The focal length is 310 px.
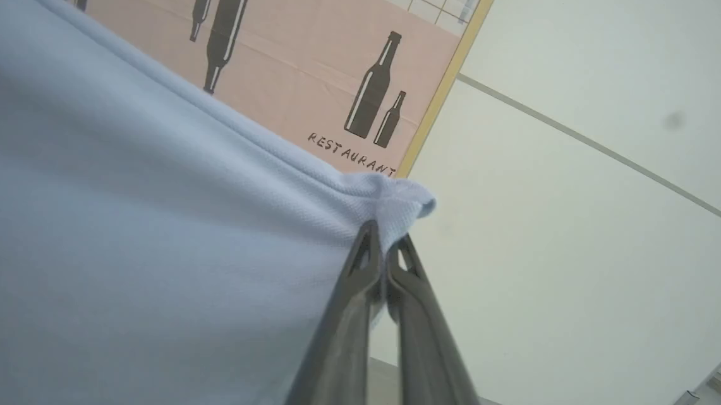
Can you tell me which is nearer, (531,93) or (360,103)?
(360,103)

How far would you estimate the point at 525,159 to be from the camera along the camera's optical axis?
732mm

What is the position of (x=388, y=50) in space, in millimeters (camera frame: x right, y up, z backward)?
(52, 267, -543)

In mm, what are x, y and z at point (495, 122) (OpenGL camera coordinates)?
(316, 187, -710)

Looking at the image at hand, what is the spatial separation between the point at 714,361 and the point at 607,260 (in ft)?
1.821

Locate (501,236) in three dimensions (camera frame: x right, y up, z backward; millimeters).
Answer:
(369, -90, -798)

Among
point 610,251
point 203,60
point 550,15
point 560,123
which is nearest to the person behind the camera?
point 203,60

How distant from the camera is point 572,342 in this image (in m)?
0.882

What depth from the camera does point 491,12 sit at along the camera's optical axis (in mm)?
624

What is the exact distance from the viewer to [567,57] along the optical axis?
65.0 cm

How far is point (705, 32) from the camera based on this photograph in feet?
2.018

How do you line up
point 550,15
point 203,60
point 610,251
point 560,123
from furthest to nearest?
point 610,251, point 560,123, point 550,15, point 203,60

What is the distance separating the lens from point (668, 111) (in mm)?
672

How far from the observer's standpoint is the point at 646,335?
860mm

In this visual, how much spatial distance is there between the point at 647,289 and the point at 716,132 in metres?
0.438

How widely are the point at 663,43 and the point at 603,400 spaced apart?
3.415ft

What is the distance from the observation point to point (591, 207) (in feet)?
2.489

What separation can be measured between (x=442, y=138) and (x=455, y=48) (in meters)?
0.227

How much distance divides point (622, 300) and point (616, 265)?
0.385 feet

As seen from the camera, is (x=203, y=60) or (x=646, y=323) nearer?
(x=203, y=60)

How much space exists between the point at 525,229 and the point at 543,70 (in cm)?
38.3

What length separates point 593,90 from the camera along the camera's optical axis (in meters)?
0.667

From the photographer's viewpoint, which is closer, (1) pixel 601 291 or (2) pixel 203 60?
(2) pixel 203 60
